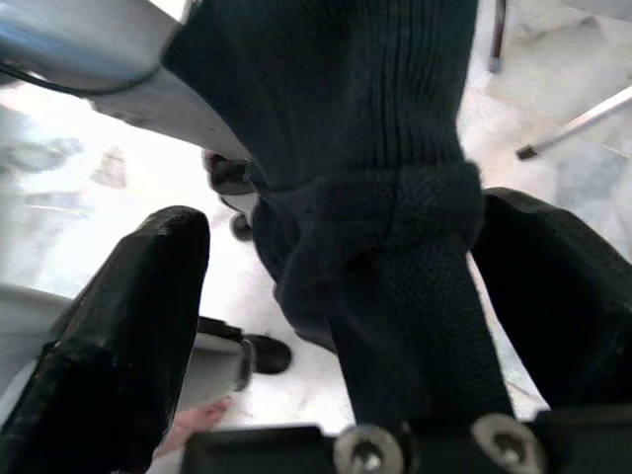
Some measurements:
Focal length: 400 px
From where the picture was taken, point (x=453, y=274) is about 61 mm away.
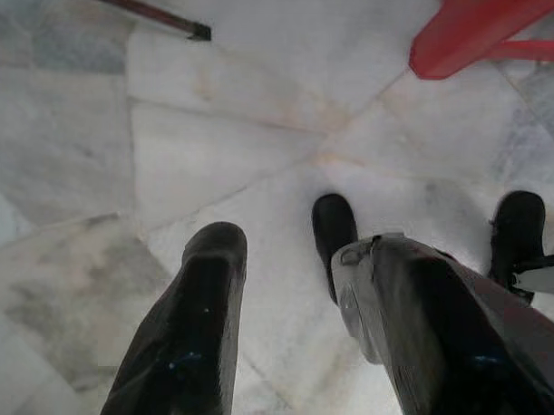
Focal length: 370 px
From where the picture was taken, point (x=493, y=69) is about 598 mm away.
